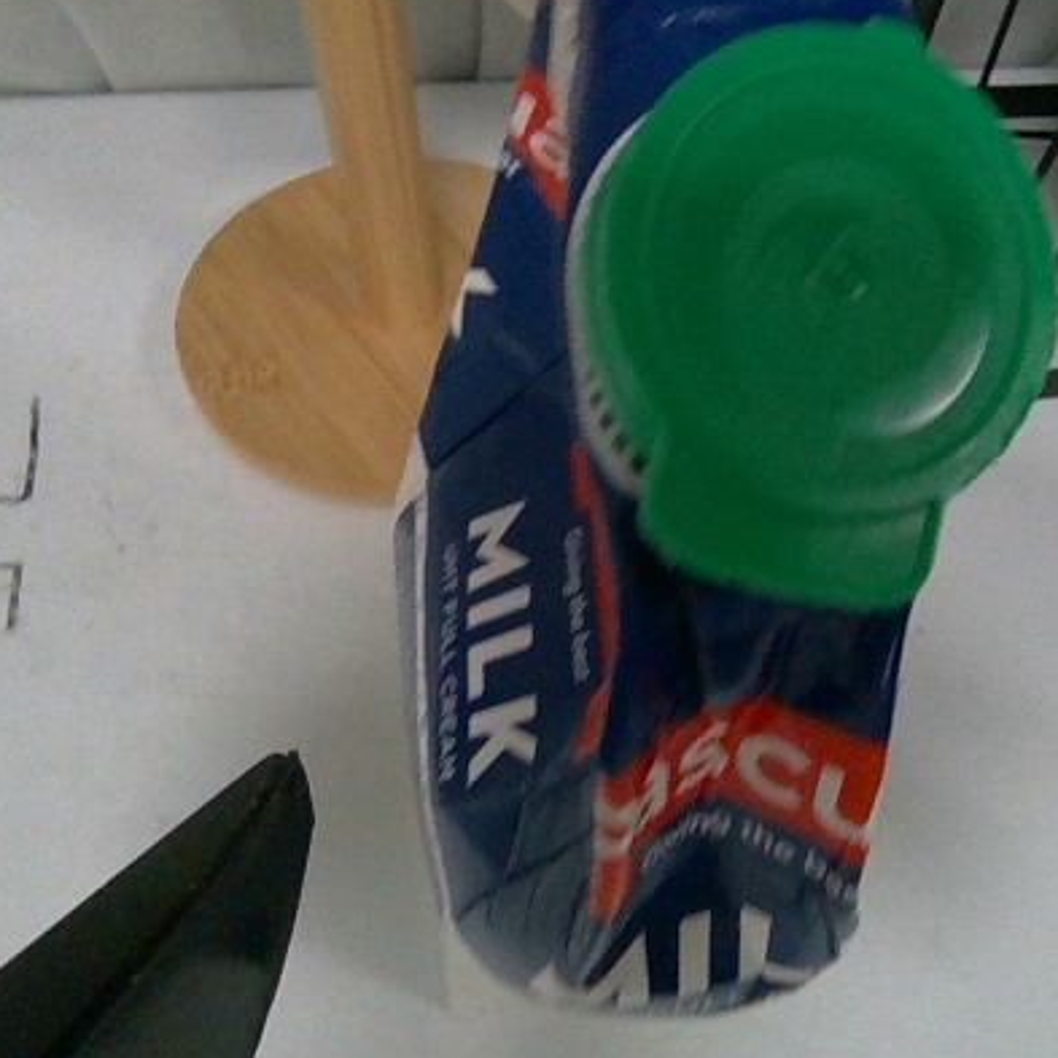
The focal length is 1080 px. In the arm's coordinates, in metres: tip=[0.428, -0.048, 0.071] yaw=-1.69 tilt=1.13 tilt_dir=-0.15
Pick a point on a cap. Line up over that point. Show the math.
Cap: pixel (811, 308)
Going straight down, the gripper lands at: (727, 765)
Error right in the picture ≈ -0.004 m
Error up in the picture ≈ 0.005 m
Picture right, in the arm's axes = (cos(yaw), sin(yaw)) = (cos(-1.69), sin(-1.69)) = (-0.119, -0.993)
Picture up, in the arm's axes = (-sin(yaw), cos(yaw)) = (0.993, -0.119)
Move = error right × picture right + error up × picture up = -0.004 × (-0.119, -0.993) + 0.005 × (0.993, -0.119) = (0.005, 0.003) m
Target = tip + move = (0.428, -0.048) + (0.005, 0.003) = (0.433, -0.045) m
Length of the move = √(0.005² + 0.003²) = 0.006 m
Lined up already (within 0.02 m)? 0.006 < 0.02, so yes
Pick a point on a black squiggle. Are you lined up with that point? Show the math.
Black squiggle: pixel (30, 461)
Going straight down, the gripper lands at: (727, 765)
Error right in the picture ≈ -0.162 m
Error up in the picture ≈ 0.140 m
Picture right, in the arm's axes = (cos(yaw), sin(yaw)) = (cos(-1.69), sin(-1.69)) = (-0.119, -0.993)
Picture up, in the arm's axes = (-sin(yaw), cos(yaw)) = (0.993, -0.119)
Move = error right × picture right + error up × picture up = -0.162 × (-0.119, -0.993) + 0.140 × (0.993, -0.119) = (0.158, 0.144) m
Target = tip + move = (0.428, -0.048) + (0.158, 0.144) = (0.586, 0.096) m
Length of the move = √(0.158² + 0.144²) = 0.214 m
Lined up (within 0.02 m)? 0.214 ≥ 0.02, so no
